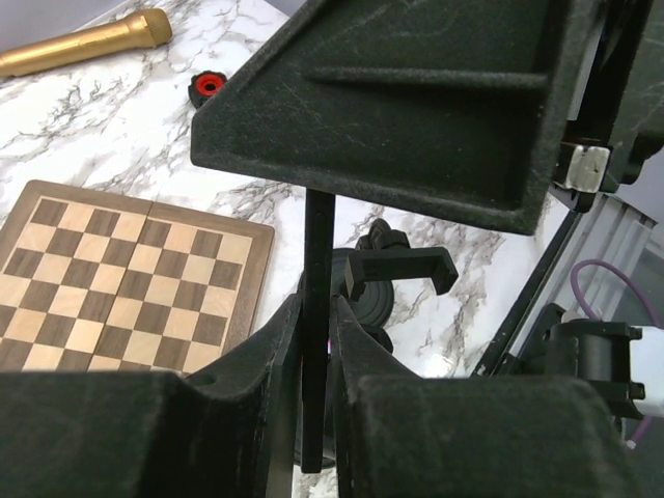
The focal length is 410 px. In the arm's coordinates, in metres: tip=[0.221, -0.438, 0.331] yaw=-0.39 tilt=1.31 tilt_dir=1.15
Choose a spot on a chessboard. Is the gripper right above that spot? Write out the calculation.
Chessboard: pixel (116, 282)
Where the gripper would land: (317, 305)
Offset right in the image ≈ -0.190 m
Offset up in the image ≈ 0.107 m
Image right, in the arm's axes = (cos(yaw), sin(yaw)) = (cos(-0.39), sin(-0.39)) = (0.925, -0.380)
Image up, in the arm's axes = (-sin(yaw), cos(yaw)) = (0.380, 0.925)
Move = offset right × image right + offset up × image up = -0.190 × (0.925, -0.380) + 0.107 × (0.380, 0.925) = (-0.135, 0.171) m
Goal = tip + move = (0.221, -0.438) + (-0.135, 0.171) = (0.086, -0.267) m
Distance to move = √((-0.135)² + 0.171²) = 0.218 m
Lined up (within 0.02 m)? 0.218 ≥ 0.02, so no
